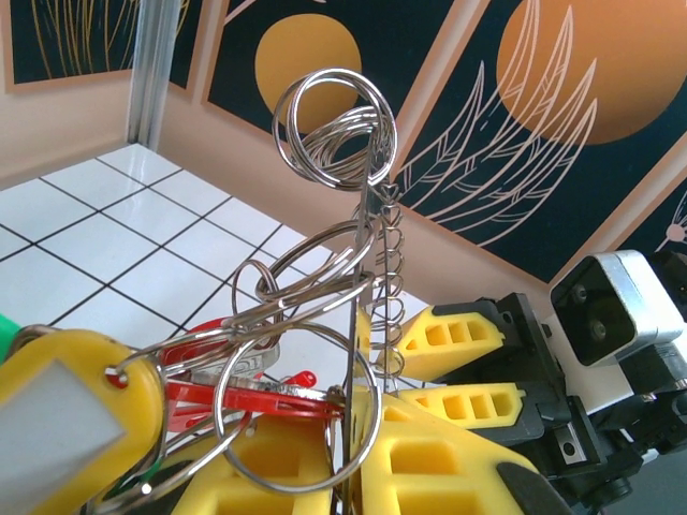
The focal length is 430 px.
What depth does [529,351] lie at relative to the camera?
0.220 m

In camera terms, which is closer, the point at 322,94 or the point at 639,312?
the point at 639,312

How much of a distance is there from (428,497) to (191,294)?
0.513 metres

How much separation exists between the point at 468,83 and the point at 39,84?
0.583 metres

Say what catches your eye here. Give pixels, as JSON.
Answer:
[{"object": "keys", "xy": [240, 393]}]

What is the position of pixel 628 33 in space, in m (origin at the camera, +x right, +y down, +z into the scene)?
(0.356, -0.281, 0.522)

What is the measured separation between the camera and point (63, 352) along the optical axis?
0.077 m

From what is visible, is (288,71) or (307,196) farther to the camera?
(307,196)

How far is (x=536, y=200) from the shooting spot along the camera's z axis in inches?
25.54

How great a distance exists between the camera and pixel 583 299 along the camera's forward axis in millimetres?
189

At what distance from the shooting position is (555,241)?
26.39 inches

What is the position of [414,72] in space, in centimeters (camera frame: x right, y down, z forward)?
(10.7, -27.3, 61.6)

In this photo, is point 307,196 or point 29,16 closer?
point 29,16

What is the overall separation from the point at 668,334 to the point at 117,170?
2.332ft

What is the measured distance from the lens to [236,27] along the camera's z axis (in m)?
0.659

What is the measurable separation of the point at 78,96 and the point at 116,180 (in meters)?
0.133

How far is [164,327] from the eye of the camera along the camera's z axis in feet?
1.569

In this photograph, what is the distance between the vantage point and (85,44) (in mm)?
592
